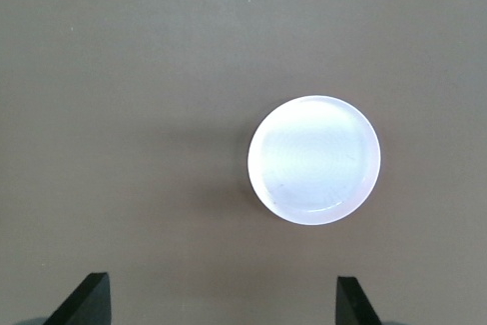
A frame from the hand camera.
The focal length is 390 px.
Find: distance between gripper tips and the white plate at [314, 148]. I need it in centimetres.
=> 40.3 cm.
